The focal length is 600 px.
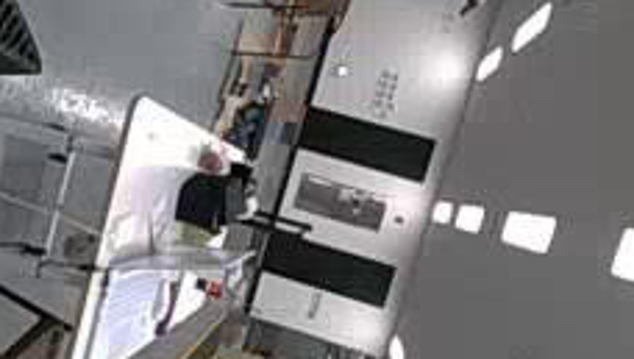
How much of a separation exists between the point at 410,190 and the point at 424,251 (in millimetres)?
1013

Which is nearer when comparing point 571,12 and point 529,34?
point 571,12

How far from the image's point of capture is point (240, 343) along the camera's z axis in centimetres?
951.0

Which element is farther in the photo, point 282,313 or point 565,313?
point 282,313

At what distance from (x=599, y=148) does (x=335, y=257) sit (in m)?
5.85

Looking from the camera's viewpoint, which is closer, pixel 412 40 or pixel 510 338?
pixel 510 338

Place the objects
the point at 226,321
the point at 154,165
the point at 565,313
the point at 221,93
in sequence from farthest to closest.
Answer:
the point at 226,321
the point at 221,93
the point at 565,313
the point at 154,165

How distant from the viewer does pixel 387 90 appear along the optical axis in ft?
33.08

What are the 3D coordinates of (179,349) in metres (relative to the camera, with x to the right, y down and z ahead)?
(-1.387, 1.708, 5.833)

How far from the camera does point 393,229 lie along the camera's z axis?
389.53 inches

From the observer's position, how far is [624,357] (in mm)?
3178

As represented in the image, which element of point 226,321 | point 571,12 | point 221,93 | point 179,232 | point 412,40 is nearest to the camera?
point 179,232

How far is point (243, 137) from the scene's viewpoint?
540.6 centimetres

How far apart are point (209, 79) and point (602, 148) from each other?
275.4 centimetres

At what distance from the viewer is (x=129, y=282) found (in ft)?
4.05

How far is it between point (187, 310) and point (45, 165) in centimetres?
81.2

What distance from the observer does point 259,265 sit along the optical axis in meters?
9.82

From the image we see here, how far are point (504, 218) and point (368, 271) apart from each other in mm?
3944

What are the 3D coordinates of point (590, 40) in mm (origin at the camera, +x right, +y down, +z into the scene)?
(2279, -1156, 5424)

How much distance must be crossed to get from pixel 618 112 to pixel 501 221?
2050 mm

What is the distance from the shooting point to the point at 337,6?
445.2 centimetres

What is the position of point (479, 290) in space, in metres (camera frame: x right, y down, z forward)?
(1.609, 1.125, 6.143)

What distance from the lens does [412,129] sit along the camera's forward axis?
10046mm
